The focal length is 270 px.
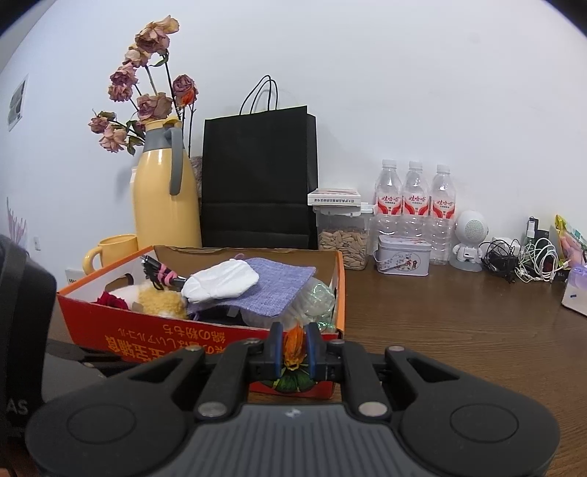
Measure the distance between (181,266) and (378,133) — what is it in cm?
51.1

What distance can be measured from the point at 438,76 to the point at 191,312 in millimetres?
710

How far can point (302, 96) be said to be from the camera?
1.875ft

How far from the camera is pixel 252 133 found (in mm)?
529

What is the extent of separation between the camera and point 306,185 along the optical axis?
0.521m

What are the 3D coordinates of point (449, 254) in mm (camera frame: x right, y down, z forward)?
(364, -24, 566)

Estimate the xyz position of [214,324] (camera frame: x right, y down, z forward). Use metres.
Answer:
(-0.061, 0.046, 0.200)

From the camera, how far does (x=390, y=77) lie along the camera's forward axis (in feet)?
1.653

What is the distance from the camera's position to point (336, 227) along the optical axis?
0.523 metres

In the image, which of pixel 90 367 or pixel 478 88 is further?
pixel 478 88

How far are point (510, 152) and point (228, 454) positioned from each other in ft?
2.521

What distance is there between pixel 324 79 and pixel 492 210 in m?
0.522

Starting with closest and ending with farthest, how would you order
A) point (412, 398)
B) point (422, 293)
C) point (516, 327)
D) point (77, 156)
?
point (412, 398), point (516, 327), point (422, 293), point (77, 156)

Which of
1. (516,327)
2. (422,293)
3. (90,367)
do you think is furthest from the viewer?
(422,293)

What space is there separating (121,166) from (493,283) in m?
1.117

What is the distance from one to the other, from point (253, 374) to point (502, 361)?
11.75 inches

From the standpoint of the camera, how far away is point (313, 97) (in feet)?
1.859

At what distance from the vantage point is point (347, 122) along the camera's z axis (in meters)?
0.568

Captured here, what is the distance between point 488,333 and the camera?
289mm

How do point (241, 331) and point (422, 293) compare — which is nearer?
point (241, 331)

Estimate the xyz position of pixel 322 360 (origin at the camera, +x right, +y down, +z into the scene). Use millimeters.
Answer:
(10, 34, 94)

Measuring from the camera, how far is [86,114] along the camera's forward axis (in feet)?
2.411

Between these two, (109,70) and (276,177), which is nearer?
(276,177)
